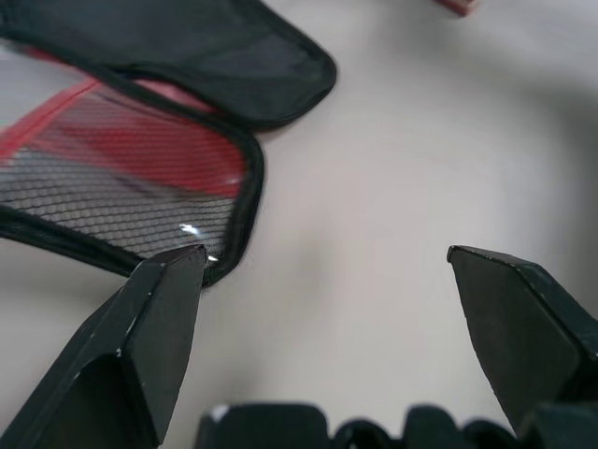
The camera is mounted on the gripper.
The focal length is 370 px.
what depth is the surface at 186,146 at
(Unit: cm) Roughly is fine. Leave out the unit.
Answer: 21
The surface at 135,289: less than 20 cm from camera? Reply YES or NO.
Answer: YES
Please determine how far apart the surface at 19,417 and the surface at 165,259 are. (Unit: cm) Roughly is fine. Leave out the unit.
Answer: 4
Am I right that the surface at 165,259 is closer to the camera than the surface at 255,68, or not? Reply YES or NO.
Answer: YES
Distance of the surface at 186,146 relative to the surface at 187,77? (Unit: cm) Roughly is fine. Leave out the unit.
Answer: 6
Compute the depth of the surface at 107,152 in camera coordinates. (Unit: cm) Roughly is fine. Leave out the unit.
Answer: 18
